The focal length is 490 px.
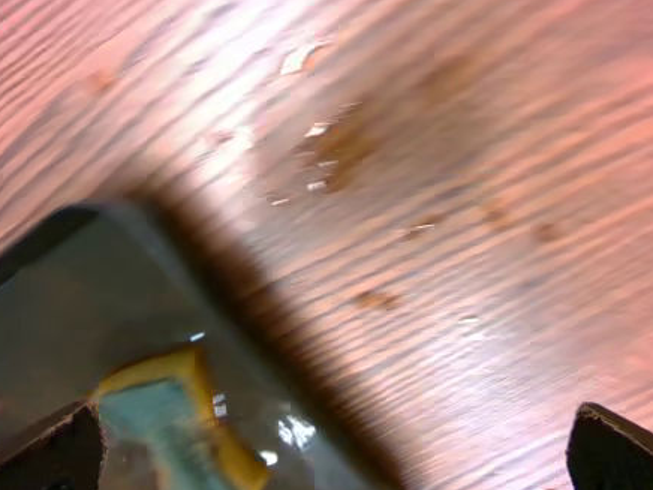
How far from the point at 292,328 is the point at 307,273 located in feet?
0.105

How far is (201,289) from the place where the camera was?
0.771ft

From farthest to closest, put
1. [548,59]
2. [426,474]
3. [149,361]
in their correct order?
1. [426,474]
2. [149,361]
3. [548,59]

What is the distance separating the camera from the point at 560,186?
8.70 inches

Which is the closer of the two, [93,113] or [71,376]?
[93,113]

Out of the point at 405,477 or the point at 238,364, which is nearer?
the point at 238,364

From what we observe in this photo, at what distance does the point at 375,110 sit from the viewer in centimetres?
21.2

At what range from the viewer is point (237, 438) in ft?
0.865

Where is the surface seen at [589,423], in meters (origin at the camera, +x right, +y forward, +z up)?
(0.048, 0.088, -0.033)

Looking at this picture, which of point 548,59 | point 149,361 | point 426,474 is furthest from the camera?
point 426,474

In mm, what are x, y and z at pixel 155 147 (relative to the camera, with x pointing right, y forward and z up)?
(-77, 219, 44)

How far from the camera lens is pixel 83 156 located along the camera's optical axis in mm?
221

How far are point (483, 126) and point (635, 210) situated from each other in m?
0.085

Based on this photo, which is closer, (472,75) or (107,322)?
(472,75)

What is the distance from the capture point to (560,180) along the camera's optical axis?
22.0 cm

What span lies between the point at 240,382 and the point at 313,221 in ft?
0.314

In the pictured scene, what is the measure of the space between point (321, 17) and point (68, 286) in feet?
0.567

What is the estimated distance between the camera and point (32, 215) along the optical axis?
231 mm

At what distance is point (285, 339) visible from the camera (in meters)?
0.251

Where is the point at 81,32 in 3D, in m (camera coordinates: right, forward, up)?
(-0.102, 0.203, 0.089)

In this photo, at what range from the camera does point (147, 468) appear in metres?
0.277

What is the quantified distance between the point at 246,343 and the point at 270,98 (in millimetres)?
121

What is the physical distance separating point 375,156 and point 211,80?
7.8cm
